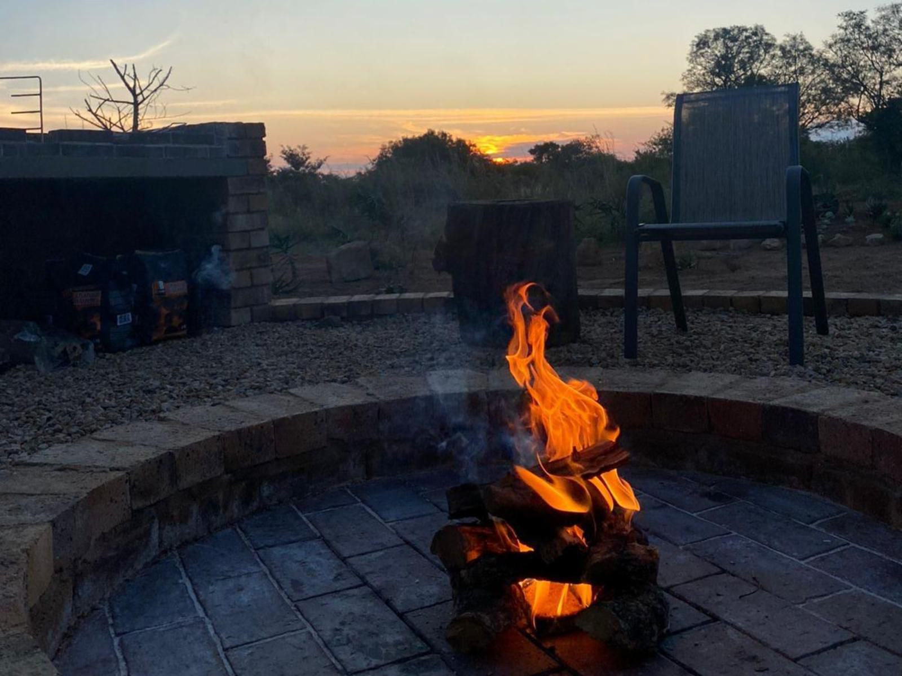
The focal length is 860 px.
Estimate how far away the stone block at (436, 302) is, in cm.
647.3
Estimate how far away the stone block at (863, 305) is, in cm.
550.0
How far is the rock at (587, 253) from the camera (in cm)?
920.3
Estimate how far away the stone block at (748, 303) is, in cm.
580.9
